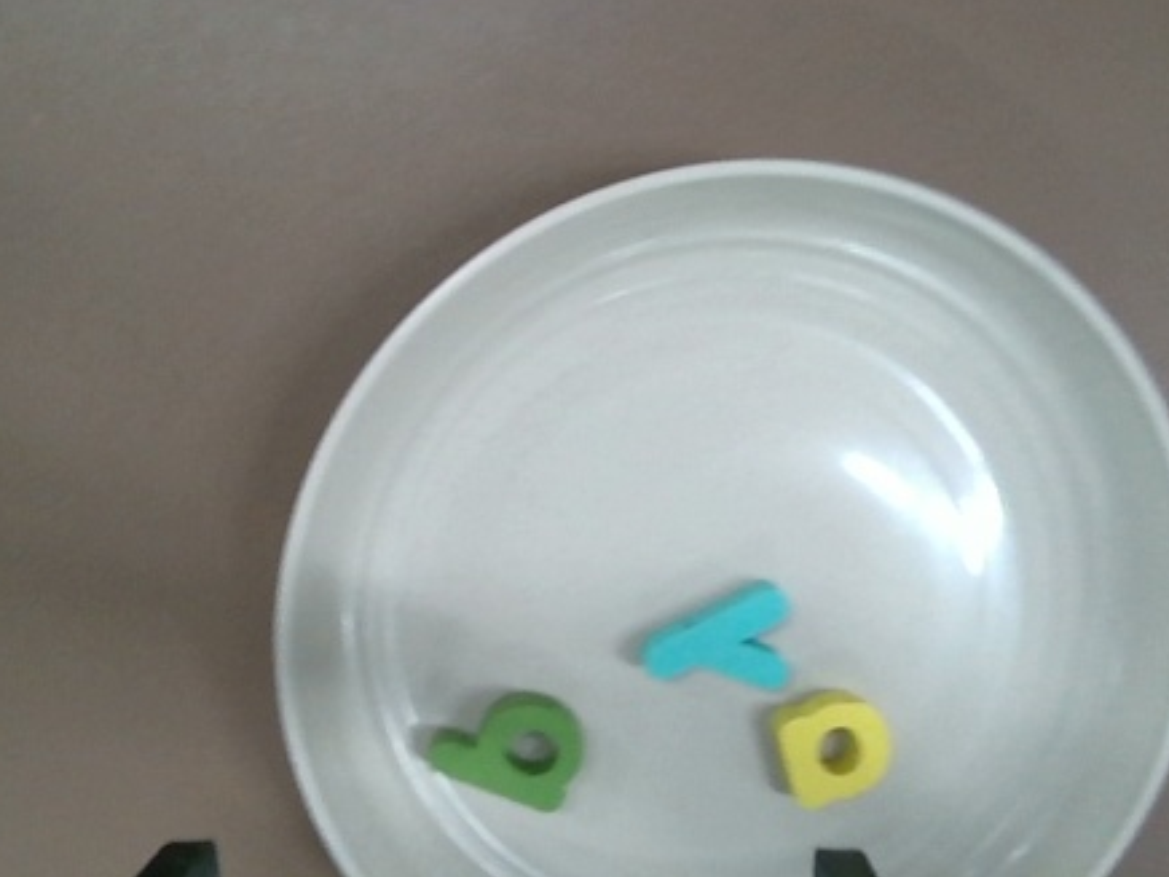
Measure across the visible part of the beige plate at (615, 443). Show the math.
Physical size ≈ 19.8 cm
Edge pixels: (306, 808), (1167, 414)
Size in pixels = √((1167 - 306)² + (808 - 414)²) = 947 px
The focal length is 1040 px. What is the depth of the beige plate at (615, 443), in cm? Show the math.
Depth = focal length × physical size / size in pixels = 1040 × 19.8 / 947 = 21.7 cm
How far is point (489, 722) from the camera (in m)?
0.231
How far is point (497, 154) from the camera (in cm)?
22.2
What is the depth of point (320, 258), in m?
0.222
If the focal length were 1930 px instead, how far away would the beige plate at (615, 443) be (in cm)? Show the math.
Depth = focal length × physical size / size in pixels = 1930 × 19.8 / 947 = 40.4 cm
